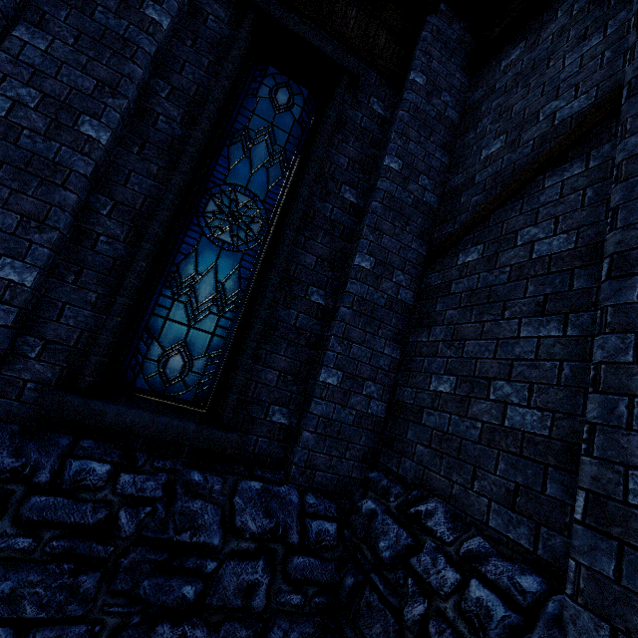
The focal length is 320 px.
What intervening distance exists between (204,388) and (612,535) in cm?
352

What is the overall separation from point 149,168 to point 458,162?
412 centimetres

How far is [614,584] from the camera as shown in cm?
157

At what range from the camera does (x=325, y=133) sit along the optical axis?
414 centimetres

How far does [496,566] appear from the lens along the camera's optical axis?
2158mm

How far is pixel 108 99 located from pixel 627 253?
446 centimetres

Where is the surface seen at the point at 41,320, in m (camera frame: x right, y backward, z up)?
(-2.57, -2.96, -0.01)

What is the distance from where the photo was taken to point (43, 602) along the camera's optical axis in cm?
226

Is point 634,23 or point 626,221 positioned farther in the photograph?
point 634,23

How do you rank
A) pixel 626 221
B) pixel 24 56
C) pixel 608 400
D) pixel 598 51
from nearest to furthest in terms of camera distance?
pixel 608 400 < pixel 626 221 < pixel 24 56 < pixel 598 51

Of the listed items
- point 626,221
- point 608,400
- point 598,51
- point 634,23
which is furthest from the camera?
point 598,51

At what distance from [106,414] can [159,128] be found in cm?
303

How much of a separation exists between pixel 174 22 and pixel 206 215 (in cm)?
208

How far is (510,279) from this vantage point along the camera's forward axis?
311 cm

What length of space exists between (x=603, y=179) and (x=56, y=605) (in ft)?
17.5

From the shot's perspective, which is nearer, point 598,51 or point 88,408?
point 88,408

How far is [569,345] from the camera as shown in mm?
2418

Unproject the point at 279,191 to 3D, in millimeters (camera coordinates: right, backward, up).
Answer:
(-528, -4273, 1703)

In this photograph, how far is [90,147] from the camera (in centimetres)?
298

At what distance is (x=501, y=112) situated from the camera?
4180 mm

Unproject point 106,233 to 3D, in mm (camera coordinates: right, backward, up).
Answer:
(-2144, -3213, 858)

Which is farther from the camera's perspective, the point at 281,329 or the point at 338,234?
the point at 338,234

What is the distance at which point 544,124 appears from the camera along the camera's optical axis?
11.3 ft
